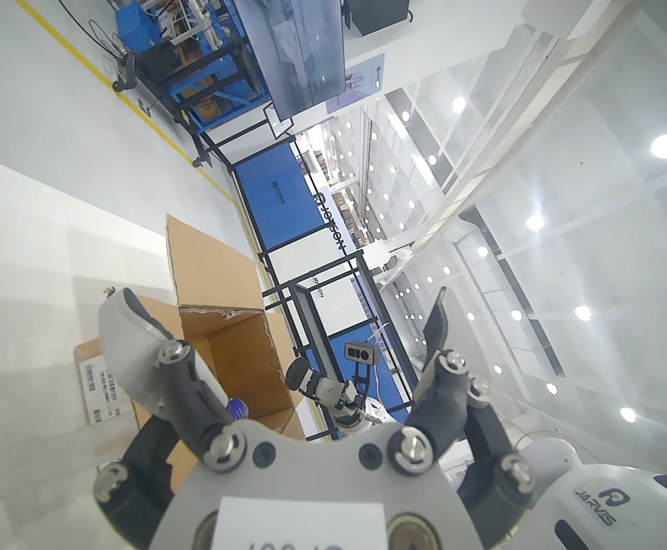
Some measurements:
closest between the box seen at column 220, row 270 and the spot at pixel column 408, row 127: The box seen at column 220, row 270
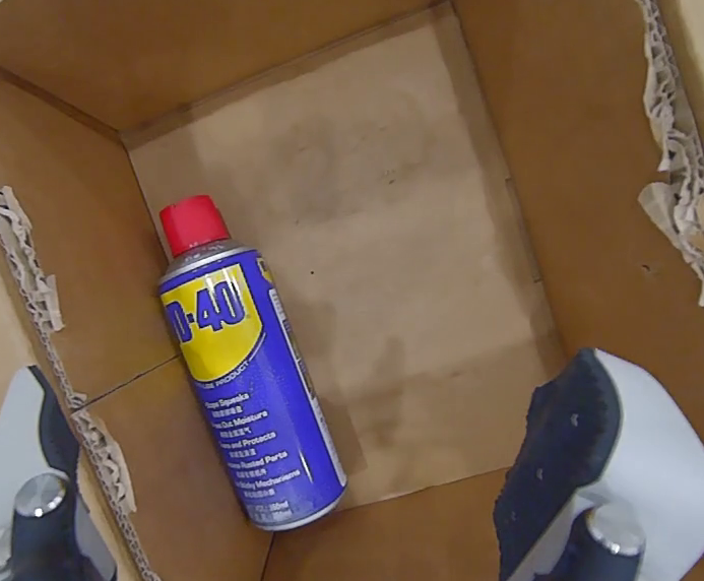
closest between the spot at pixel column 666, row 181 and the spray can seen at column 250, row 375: The spot at pixel column 666, row 181
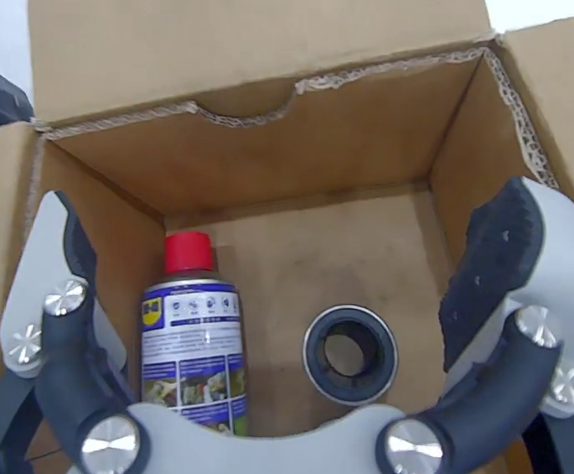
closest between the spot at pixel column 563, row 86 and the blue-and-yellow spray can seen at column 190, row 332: The spot at pixel column 563, row 86
